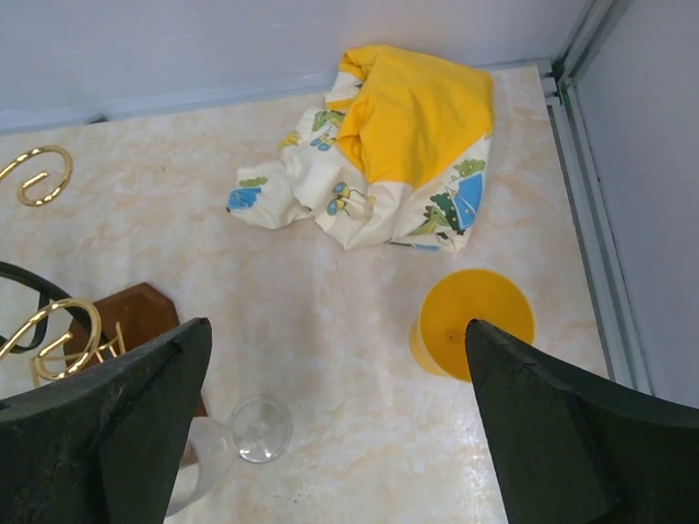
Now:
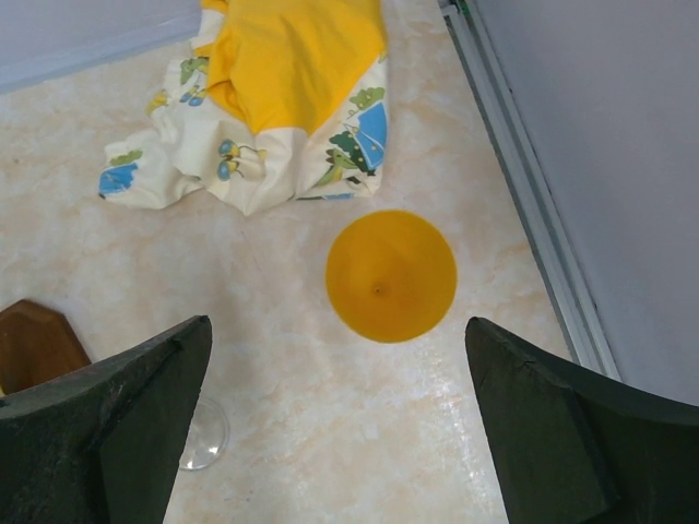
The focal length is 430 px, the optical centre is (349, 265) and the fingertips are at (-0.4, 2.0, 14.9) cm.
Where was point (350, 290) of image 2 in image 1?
[425, 331]
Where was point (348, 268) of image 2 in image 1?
[426, 311]
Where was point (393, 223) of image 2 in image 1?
[474, 278]
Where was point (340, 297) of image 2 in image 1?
[413, 336]
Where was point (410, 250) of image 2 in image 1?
[485, 305]
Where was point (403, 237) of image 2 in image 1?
[480, 292]
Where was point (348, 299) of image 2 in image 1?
[421, 340]
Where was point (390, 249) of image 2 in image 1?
[466, 301]
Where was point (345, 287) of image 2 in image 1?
[420, 328]
